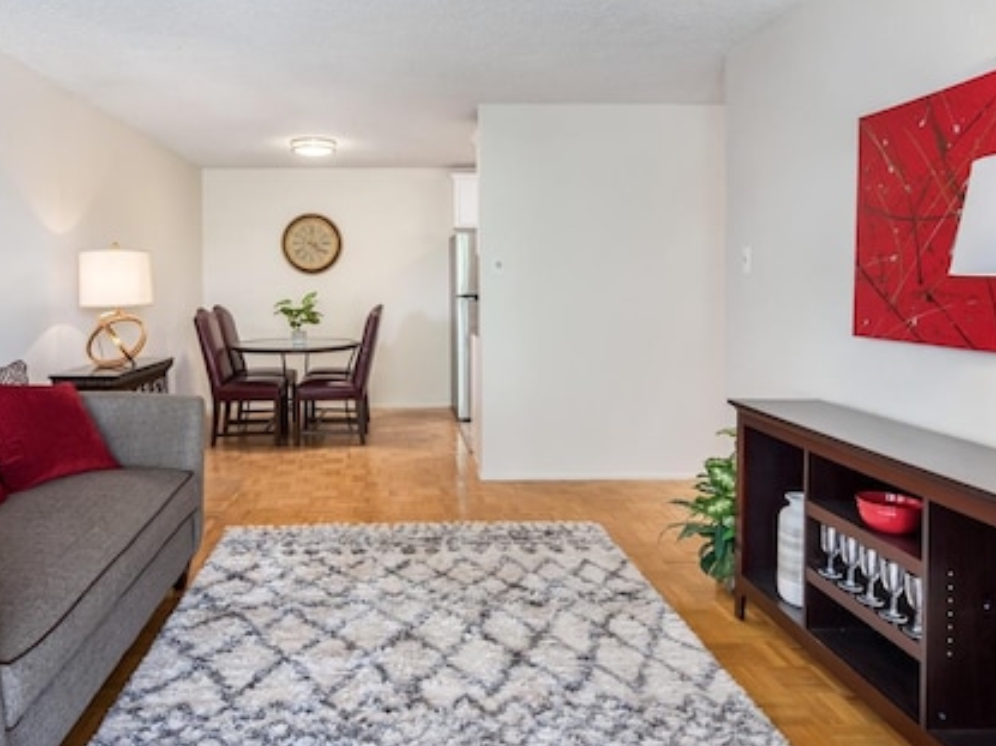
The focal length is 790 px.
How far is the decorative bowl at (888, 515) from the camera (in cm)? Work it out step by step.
Endpoints: (855, 505), (921, 515)
Physical size: about 17.7 cm
Apparent size = sqrt((921 - 855)^2 + (515 - 505)^2) = 67 px
Depth = focal length * physical size / apparent size = 790 * 17.7 / 67 = 208.7 cm
